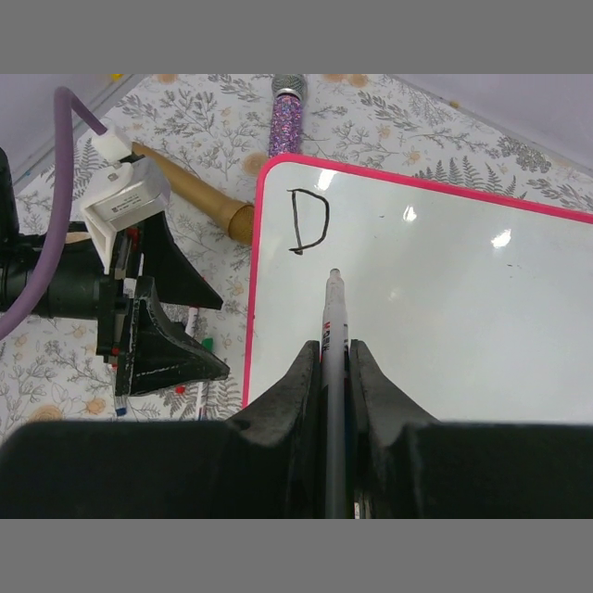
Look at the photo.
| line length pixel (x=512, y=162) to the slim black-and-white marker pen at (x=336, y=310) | 51 cm |
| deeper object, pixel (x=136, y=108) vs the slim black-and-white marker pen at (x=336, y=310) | pixel (x=136, y=108) |
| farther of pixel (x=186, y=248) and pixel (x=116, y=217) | pixel (x=186, y=248) |
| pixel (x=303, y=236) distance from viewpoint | 33 cm |
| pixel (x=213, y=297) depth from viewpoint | 42 cm |
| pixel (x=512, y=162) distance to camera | 53 cm |
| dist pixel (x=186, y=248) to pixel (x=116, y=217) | 26 cm |
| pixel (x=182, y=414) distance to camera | 46 cm |
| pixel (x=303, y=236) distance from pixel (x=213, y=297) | 14 cm |
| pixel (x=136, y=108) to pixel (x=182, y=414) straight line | 45 cm |
